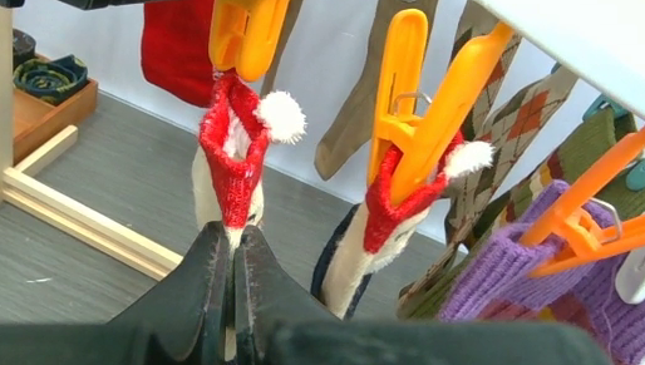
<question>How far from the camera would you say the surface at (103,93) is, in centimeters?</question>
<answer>~77.1 cm</answer>
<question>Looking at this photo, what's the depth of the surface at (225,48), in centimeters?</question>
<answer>~16.9 cm</answer>
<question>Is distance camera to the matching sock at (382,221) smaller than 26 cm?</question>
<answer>Yes</answer>
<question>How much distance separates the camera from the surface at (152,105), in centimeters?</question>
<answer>~78.0 cm</answer>
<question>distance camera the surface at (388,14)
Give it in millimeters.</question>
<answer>~567 mm</answer>
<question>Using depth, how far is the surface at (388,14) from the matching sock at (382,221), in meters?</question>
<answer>~0.431 m</answer>
